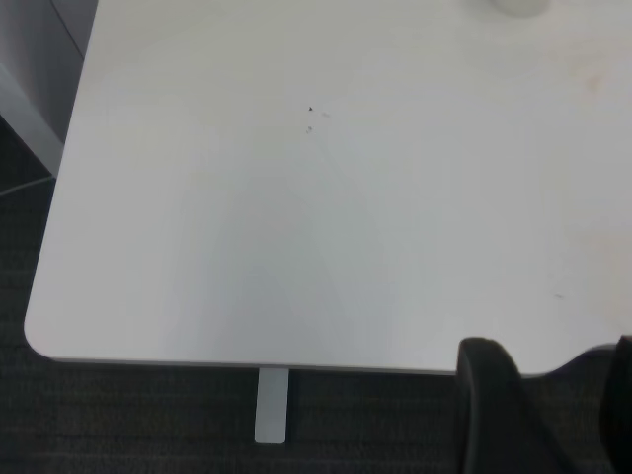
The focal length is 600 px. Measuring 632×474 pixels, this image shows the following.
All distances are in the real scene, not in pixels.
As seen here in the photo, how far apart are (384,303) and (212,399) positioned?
92.7cm

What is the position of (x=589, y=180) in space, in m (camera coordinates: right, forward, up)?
(0.230, 0.527, 0.056)

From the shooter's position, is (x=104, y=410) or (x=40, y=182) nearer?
(x=104, y=410)

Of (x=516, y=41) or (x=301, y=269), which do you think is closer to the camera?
(x=301, y=269)

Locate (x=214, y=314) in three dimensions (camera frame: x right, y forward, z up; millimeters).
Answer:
(-87, 487, -57)

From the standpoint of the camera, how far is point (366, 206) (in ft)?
1.711

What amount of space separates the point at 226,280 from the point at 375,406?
0.889 meters

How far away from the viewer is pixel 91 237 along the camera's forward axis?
1.692 feet

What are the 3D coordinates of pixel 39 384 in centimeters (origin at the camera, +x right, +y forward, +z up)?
(-62.3, 134.3, -30.9)

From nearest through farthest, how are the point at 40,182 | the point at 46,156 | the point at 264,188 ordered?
the point at 264,188 < the point at 46,156 < the point at 40,182

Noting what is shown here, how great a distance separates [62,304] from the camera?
49.3 cm

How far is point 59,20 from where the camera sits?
711 millimetres

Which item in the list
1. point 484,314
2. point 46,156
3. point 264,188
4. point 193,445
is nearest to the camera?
point 484,314

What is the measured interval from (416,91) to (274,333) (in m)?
0.263

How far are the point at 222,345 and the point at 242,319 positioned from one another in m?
0.025

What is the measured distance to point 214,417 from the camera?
1305 millimetres

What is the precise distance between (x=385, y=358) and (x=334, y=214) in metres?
0.131

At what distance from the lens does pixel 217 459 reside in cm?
127.3

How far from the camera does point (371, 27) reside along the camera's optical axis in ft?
1.960

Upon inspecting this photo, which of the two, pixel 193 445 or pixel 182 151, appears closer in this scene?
pixel 182 151

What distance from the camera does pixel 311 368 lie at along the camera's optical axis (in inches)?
18.86

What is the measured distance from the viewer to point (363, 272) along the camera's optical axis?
498mm

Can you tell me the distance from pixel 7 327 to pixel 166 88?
1.058 m
